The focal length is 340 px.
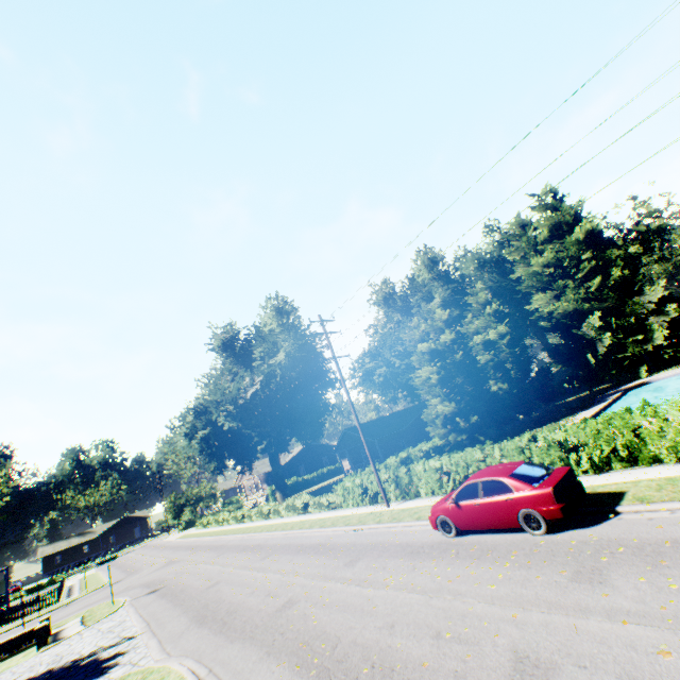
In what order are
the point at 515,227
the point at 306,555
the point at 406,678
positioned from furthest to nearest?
the point at 515,227, the point at 306,555, the point at 406,678

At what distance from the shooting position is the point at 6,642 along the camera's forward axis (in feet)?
56.9

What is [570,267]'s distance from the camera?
38156 mm

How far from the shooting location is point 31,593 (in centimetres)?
4906

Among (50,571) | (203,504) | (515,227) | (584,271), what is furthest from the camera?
(50,571)

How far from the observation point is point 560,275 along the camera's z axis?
40.6 meters

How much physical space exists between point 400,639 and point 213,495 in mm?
69665

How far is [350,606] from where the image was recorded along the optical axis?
9039 millimetres

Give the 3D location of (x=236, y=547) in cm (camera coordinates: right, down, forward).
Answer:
(-738, 1481, 2423)

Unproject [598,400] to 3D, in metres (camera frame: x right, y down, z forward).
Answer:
(23.41, 5.43, 30.77)

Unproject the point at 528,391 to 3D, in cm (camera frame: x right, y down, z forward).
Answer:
(1914, 523, 3450)

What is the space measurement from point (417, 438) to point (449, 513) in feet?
95.0

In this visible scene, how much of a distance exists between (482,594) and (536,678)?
2623 mm

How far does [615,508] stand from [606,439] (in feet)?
11.2

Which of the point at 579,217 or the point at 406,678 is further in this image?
the point at 579,217

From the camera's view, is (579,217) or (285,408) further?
(579,217)

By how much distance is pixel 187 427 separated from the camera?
3819cm

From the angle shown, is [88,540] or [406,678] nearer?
[406,678]

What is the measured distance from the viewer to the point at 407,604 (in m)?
8.07

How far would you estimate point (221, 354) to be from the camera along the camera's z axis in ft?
132

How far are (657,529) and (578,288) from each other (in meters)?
39.7

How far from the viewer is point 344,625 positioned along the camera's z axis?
816cm

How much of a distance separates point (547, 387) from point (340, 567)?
36047 millimetres
